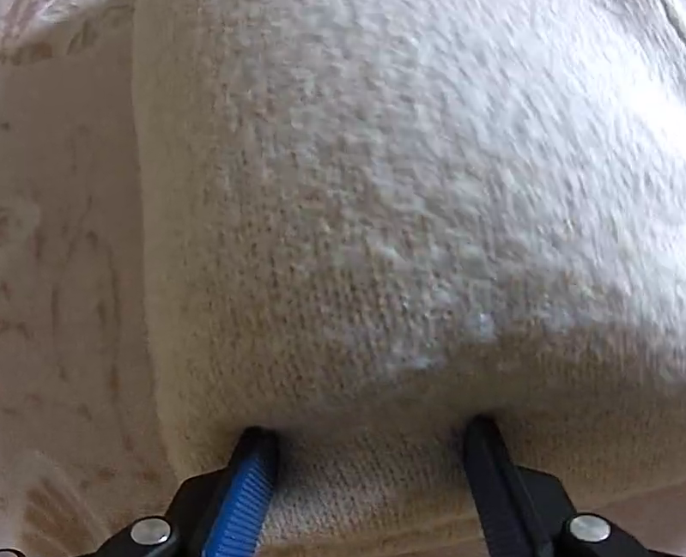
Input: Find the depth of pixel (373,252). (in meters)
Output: 0.104 m
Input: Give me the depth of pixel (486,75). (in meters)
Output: 0.117 m
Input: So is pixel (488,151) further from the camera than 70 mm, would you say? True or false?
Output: true
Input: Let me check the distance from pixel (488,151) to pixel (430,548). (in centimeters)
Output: 10.8 cm
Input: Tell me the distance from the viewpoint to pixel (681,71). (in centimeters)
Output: 13.6 cm
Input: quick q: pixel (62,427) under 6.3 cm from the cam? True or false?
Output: false
